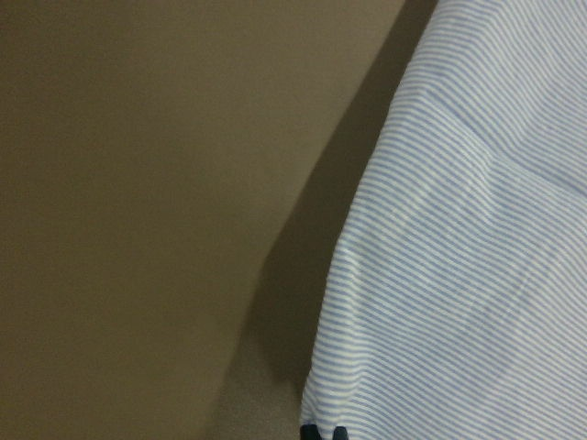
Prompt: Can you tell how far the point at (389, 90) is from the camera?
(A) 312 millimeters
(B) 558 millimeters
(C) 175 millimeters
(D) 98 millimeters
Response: (C)

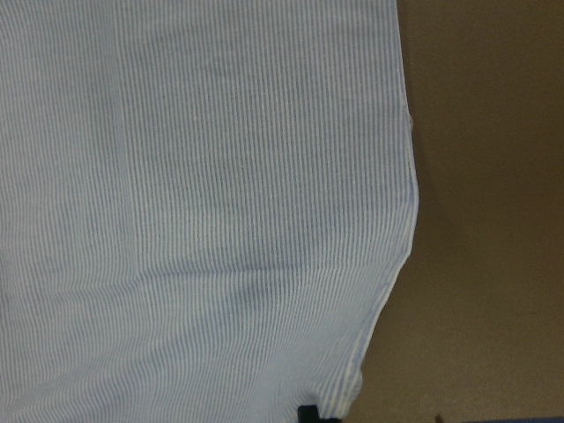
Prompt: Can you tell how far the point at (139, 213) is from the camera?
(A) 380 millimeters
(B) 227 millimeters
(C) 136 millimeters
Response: (B)

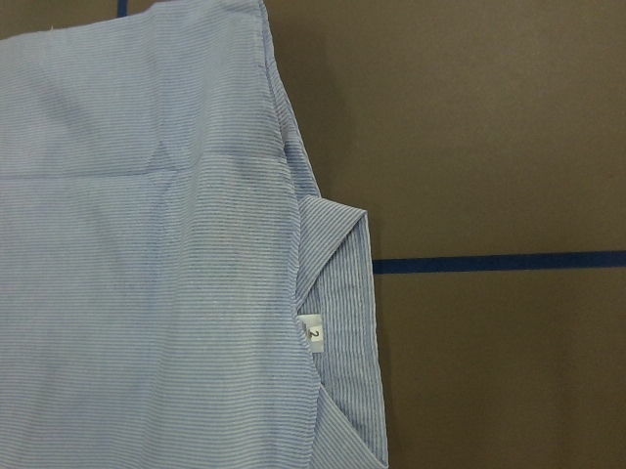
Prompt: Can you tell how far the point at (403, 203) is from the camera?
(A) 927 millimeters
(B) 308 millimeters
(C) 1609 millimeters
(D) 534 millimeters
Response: (B)

